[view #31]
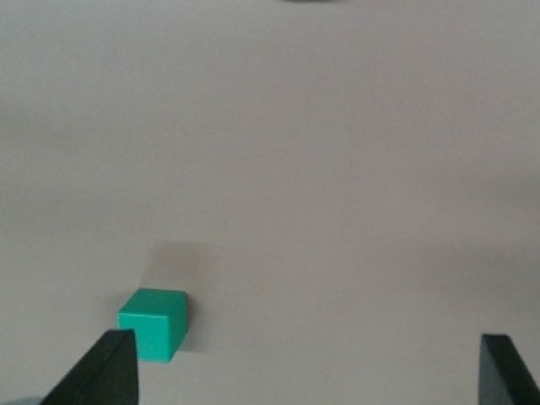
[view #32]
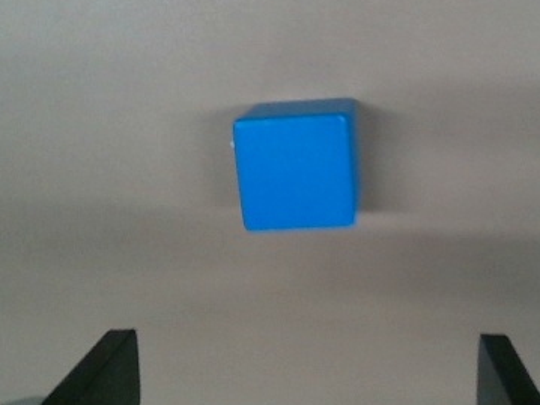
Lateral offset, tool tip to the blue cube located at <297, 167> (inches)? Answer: Left 0.5 in.
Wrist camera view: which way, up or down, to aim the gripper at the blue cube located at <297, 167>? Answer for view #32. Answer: Up.
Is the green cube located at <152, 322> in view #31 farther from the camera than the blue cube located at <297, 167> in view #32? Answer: Yes.
